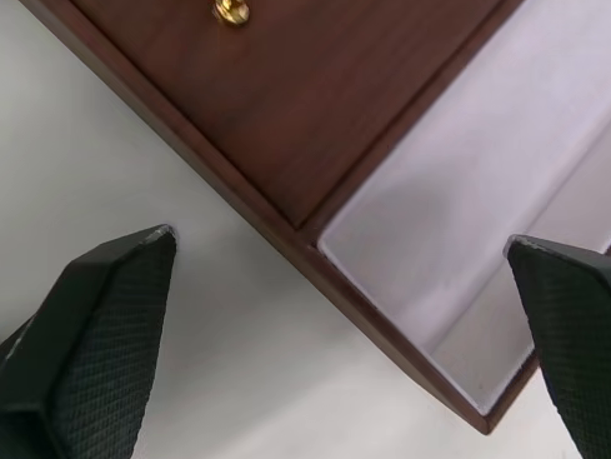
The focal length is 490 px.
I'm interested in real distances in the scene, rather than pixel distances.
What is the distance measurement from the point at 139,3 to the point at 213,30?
12 mm

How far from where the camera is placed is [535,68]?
133 mm

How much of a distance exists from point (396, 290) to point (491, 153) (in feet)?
0.15

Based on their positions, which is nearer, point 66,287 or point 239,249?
point 66,287

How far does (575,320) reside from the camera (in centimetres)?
7.9

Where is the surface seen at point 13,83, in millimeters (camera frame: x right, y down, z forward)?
(-54, -27, 89)

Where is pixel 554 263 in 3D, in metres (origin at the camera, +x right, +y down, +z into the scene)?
(0.044, 0.006, 0.086)

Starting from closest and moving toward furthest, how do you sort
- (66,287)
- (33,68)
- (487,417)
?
(66,287), (33,68), (487,417)

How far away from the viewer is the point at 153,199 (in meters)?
0.10

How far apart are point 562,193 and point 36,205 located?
0.14 m

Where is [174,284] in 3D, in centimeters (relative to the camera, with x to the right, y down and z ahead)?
(-2.8, 1.2, 10.4)

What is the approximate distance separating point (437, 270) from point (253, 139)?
6.8 centimetres

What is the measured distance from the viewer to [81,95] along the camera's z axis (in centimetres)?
9.4

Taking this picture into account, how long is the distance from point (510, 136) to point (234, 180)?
8.7 cm

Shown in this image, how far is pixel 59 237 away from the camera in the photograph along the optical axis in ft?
0.32

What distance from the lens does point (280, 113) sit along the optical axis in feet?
0.28

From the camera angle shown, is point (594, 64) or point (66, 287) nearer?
point (66, 287)

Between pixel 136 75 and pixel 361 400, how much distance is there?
9.7 cm

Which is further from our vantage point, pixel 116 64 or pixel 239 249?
pixel 239 249

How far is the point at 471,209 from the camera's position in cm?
13.0

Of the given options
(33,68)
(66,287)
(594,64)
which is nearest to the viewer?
(66,287)

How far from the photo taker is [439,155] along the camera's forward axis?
12.2 cm

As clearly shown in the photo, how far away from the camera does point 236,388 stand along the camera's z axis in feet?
0.37
